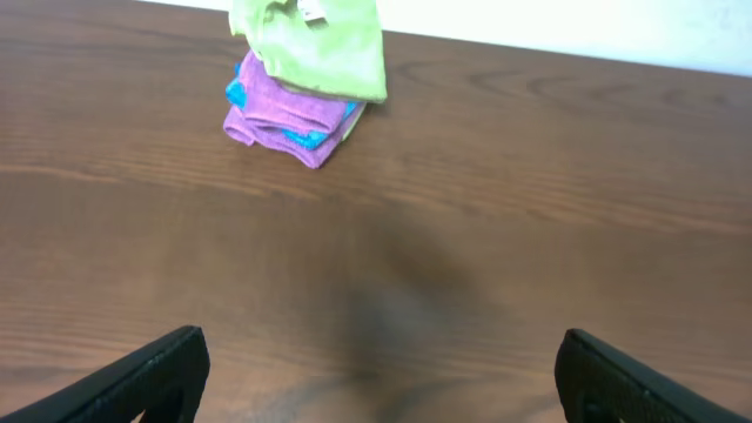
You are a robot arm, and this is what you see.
In the gripper's camera frame: up or down to point at the green cloth at <322, 54>?
Answer:
Up, as the camera sees it.
lateral offset of the green cloth at <322, 54> from the gripper fingers?
Answer:
Just about 59 mm left.
